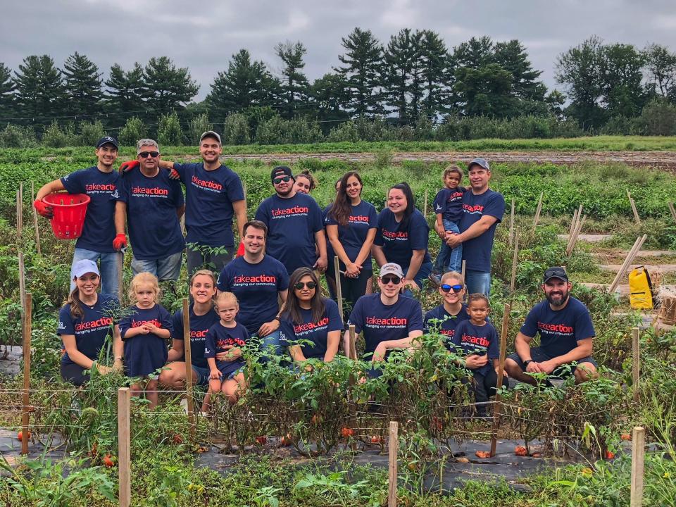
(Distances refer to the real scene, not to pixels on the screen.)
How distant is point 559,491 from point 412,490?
86 cm

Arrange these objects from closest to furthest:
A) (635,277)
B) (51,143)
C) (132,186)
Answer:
(132,186) → (635,277) → (51,143)

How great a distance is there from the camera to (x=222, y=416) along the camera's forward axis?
4.87 meters

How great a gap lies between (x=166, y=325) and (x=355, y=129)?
110ft

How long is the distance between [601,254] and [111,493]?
10.7 m

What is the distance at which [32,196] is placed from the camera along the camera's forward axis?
10781mm

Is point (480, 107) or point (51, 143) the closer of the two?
point (51, 143)

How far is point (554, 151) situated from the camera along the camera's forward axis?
30203mm

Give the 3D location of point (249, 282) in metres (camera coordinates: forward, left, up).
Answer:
(5.85, 0.72, -0.24)

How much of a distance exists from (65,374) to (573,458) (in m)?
3.69

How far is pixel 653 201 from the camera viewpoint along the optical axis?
1623 centimetres

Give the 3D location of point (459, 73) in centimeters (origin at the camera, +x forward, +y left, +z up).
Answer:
(4550, -767, 1136)

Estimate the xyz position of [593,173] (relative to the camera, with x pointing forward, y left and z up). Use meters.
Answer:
(20.81, -7.39, 2.31)

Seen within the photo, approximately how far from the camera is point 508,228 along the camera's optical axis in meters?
13.8

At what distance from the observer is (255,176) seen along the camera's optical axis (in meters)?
18.4

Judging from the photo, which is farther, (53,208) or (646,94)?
(646,94)

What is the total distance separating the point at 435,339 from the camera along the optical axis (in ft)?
15.6

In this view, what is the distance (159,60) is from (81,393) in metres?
40.2

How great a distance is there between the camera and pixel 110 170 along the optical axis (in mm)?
6762

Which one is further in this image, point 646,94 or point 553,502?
point 646,94

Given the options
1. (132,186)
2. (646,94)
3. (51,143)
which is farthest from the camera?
(646,94)

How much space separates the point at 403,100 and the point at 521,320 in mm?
41140

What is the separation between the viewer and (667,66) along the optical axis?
5531 centimetres
